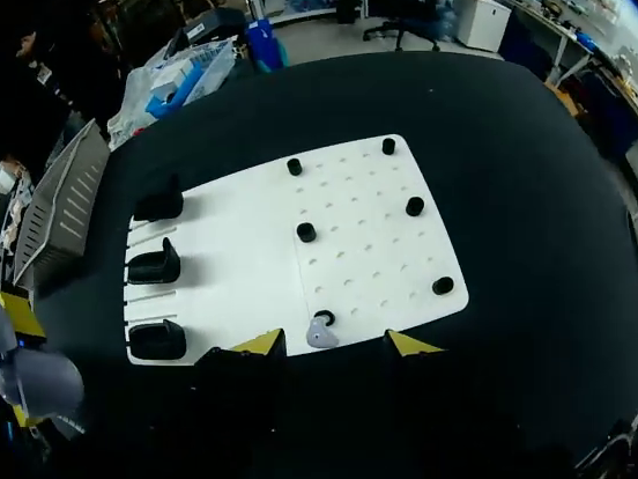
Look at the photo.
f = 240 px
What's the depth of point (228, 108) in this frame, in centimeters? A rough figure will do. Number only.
27

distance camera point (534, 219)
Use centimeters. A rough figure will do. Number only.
16

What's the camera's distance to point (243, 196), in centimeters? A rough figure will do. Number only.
20

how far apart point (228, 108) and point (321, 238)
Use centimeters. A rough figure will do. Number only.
23

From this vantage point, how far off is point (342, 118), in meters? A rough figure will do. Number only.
0.23

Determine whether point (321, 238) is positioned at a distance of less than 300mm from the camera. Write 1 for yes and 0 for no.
1

